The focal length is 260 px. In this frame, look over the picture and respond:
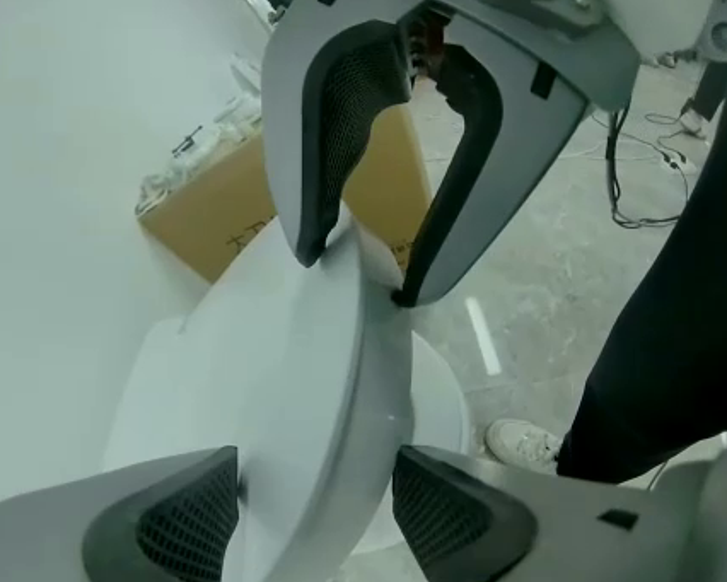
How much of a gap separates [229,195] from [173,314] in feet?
1.410

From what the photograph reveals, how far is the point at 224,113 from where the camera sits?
98.3 cm

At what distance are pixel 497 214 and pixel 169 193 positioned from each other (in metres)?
0.863

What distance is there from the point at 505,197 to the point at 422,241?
0.100 feet

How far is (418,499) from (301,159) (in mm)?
122

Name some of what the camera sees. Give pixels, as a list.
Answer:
- lid [313, 384]

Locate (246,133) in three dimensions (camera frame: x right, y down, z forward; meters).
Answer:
(-0.300, -0.441, 0.613)

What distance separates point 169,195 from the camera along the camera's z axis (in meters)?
0.593

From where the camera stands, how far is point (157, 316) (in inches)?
24.90

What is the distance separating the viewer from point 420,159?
2.021ft

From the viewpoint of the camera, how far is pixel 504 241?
92.8 cm

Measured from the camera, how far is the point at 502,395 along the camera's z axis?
643 mm

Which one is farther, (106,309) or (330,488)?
(106,309)

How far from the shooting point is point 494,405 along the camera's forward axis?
63.5cm

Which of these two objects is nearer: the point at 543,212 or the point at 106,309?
the point at 106,309

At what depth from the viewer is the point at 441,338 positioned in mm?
791

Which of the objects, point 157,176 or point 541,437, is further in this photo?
point 157,176

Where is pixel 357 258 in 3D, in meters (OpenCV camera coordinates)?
(-0.002, -0.013, 0.106)
